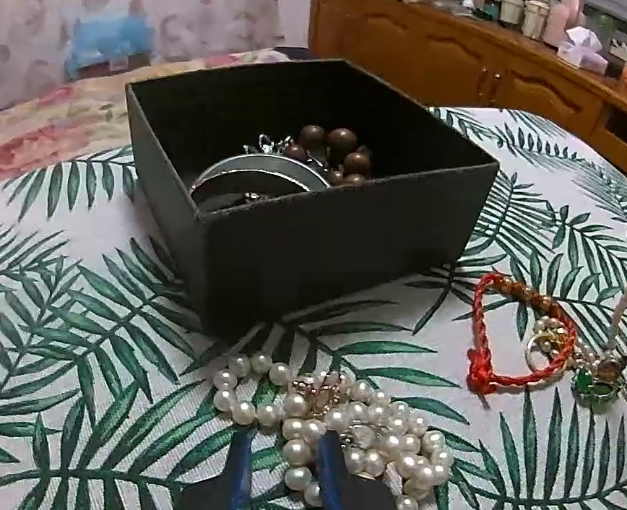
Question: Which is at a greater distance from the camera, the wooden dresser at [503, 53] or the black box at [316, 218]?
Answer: wooden dresser

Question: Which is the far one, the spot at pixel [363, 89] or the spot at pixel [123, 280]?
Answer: spot at pixel [363, 89]

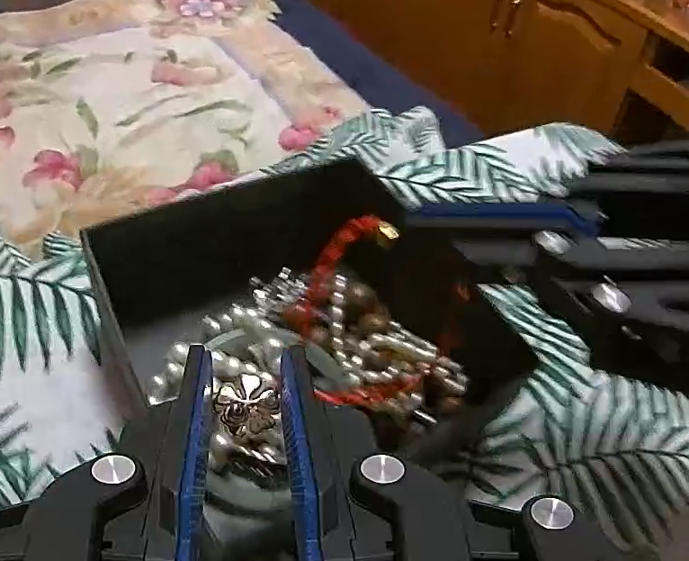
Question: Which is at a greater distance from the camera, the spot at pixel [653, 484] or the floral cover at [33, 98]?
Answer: floral cover at [33, 98]

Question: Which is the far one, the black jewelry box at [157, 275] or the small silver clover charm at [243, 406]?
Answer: black jewelry box

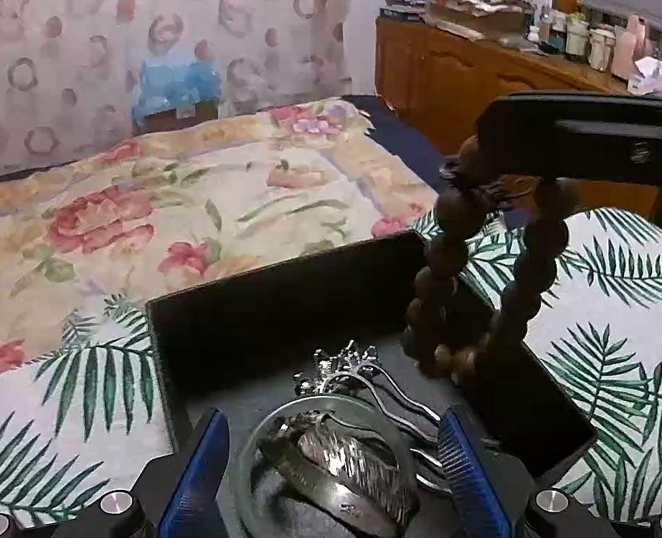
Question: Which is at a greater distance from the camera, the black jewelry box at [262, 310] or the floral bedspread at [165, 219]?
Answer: floral bedspread

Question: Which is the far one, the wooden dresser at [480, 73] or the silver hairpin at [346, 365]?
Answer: wooden dresser

